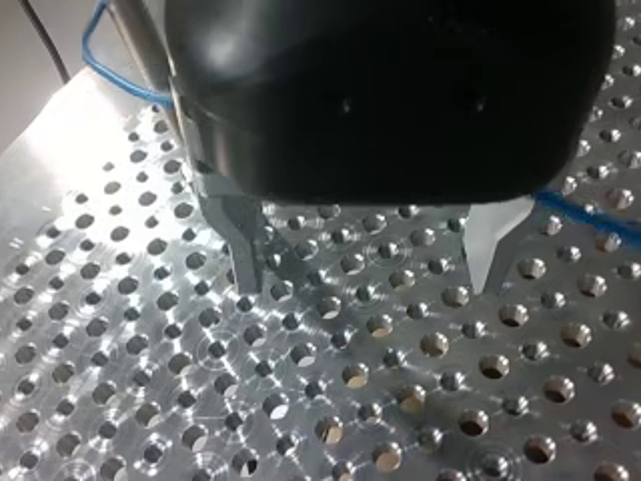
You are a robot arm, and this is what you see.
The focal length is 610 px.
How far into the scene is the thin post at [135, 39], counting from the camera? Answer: 0.211 m
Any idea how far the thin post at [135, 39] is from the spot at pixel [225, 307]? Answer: 0.099 m
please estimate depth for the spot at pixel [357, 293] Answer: 0.222 m
